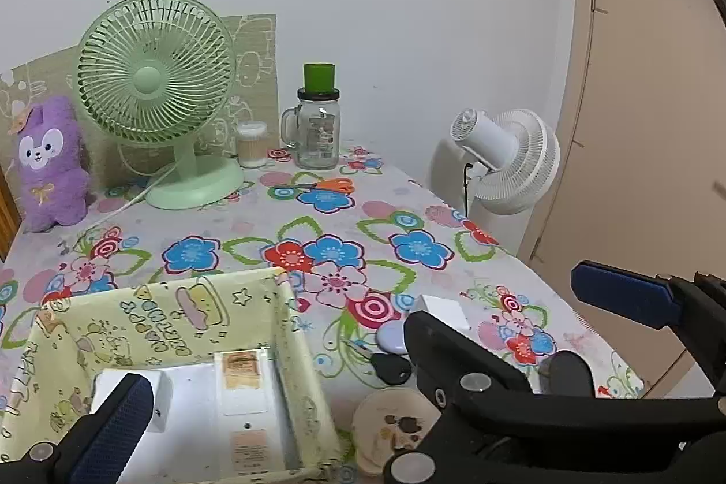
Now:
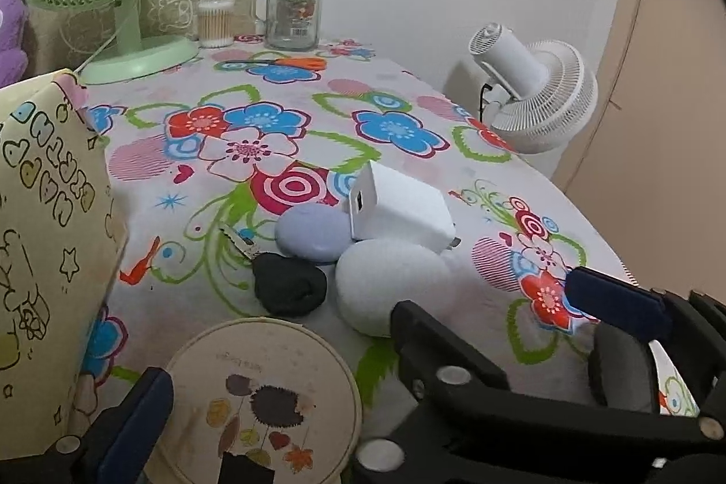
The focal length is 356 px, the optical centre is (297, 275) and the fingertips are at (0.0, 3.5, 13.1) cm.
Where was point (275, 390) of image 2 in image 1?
[406, 418]
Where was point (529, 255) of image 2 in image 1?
[510, 326]
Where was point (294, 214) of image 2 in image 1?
[383, 328]
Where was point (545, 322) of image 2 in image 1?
[521, 363]
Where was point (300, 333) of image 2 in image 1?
[407, 392]
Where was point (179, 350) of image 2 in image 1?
[355, 412]
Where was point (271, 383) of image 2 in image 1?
[404, 416]
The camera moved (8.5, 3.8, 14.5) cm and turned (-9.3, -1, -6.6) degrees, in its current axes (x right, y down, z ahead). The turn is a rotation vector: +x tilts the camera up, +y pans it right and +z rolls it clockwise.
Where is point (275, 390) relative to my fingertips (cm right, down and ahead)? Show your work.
Same point in image 1: (406, 418)
Lens distortion: too large to triangulate
Depth ≈ 12.1 cm
Right of the camera = (x - centre x) · depth / focal length = (275 - 297) · 12.1 / 356 = -0.7 cm
Down from the camera = (y - centre y) · depth / focal length = (390 - 275) · 12.1 / 356 = 3.9 cm
From the fingertips = (right, down, depth) - fingertips = (-0.7, 3.9, 12.1) - (0.0, 3.5, 13.1) = (-0.7, 0.4, -1.0) cm
Would the fingertips close on that exact spot? yes
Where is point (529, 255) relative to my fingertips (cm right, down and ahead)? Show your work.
Same point in image 1: (510, 326)
Lens distortion: too large to triangulate
Depth ≈ 18.4 cm
Right of the camera ≈ 14.2 cm
Down from the camera ≈ -1.2 cm
From the fingertips = (right, down, depth) - fingertips = (14.2, -1.2, 18.4) - (0.0, 3.5, 13.1) = (14.2, -4.7, 5.3) cm
Would the fingertips close on that exact spot? no
